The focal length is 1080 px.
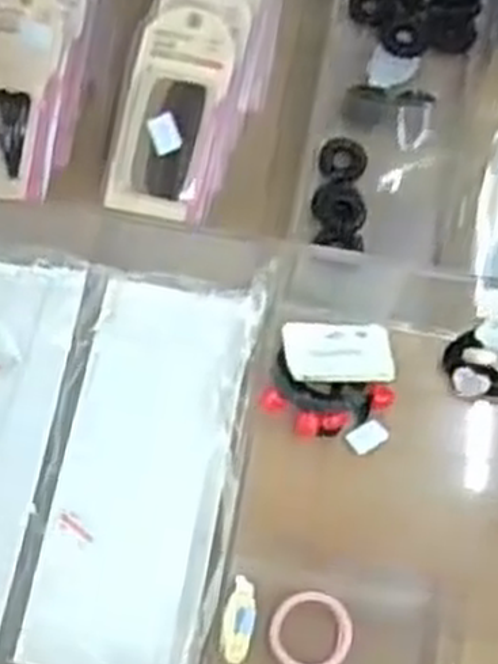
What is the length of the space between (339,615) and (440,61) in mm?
414

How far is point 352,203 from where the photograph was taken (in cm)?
73.4

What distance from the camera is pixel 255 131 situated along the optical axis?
778 millimetres

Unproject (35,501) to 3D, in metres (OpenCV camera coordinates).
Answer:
(-0.127, 0.101, 0.633)

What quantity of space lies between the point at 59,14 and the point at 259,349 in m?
0.258

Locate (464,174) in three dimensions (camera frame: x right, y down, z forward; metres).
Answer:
(0.146, -0.105, 0.774)

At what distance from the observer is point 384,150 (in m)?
0.785

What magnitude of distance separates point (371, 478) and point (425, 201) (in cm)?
20.5

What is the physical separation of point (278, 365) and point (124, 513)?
0.447 ft

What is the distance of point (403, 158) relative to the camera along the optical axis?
0.782m

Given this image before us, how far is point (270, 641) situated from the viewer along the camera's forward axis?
0.606m

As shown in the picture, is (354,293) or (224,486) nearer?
(224,486)

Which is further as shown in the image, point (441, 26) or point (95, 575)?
point (441, 26)

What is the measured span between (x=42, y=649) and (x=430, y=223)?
0.386 metres

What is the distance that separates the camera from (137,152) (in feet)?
2.375

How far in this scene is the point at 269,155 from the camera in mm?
781

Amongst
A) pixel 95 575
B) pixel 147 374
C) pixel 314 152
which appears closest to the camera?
pixel 95 575

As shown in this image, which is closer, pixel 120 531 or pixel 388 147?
pixel 120 531

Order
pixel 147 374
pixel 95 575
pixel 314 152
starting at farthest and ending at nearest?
pixel 314 152
pixel 147 374
pixel 95 575

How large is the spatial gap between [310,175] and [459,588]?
0.293m

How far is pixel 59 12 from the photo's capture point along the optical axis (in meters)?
0.728

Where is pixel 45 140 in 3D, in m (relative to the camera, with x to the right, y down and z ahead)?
(-0.136, -0.126, 0.732)

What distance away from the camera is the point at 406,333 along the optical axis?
0.719 metres
